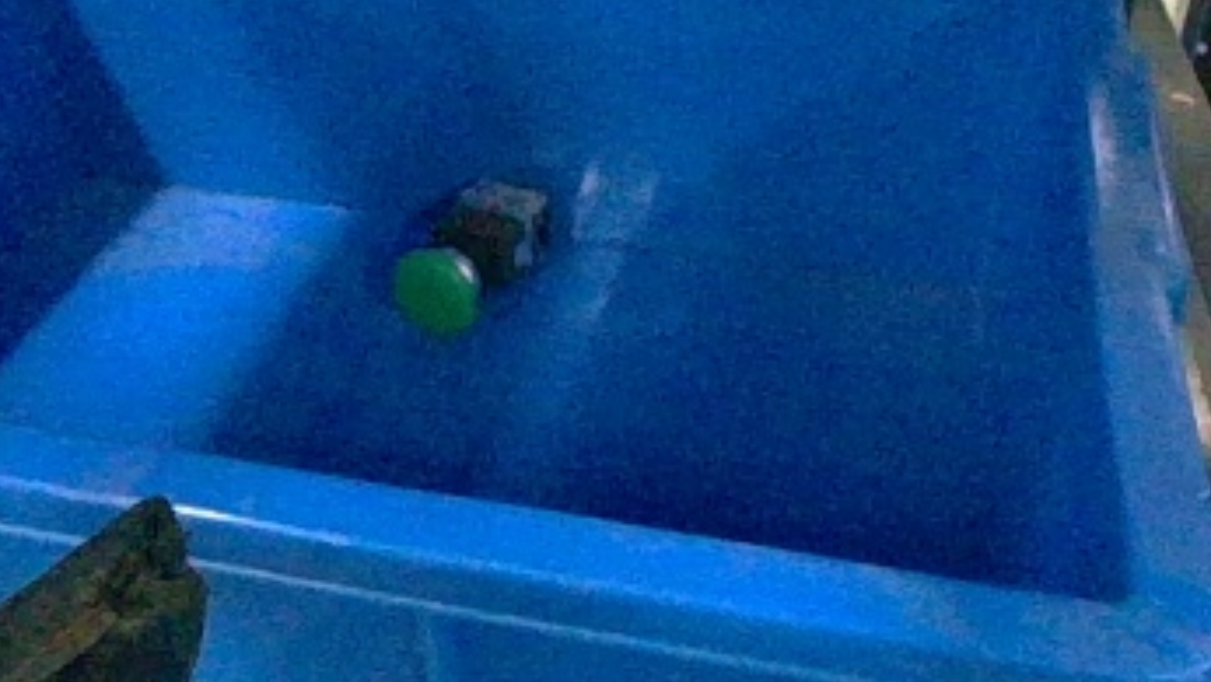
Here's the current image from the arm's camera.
The distance between the lens and the green button is 21.4 inches.
Edge to edge, the green button spans 1.4 inches.
